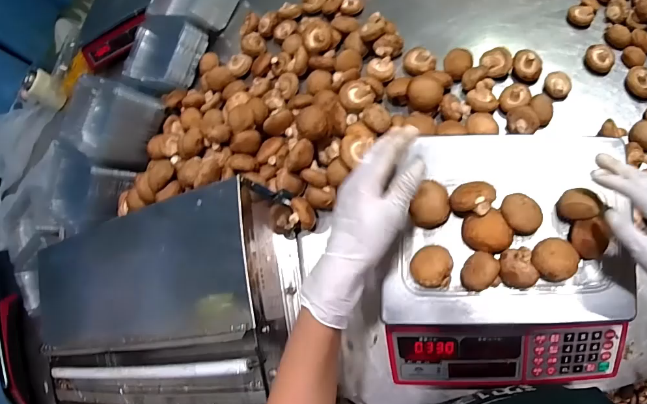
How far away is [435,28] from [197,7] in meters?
0.456

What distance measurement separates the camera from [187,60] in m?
0.709

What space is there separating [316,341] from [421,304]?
5.65 inches

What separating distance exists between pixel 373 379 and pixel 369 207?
301 mm

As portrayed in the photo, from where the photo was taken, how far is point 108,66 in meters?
0.919

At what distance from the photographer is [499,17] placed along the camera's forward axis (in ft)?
1.949

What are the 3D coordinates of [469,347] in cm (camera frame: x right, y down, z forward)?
(16.8, 17.3, 43.0)

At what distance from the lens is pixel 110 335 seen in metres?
0.507

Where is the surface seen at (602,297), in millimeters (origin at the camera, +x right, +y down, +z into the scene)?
(298, 103, 347)

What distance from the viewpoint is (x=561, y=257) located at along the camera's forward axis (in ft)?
1.119

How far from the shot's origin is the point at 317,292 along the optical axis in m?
0.340

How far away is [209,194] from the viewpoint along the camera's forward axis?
474 millimetres

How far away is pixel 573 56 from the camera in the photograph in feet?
1.728

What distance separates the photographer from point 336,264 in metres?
0.339

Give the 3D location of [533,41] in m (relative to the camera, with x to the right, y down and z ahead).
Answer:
(0.313, -0.266, 0.536)
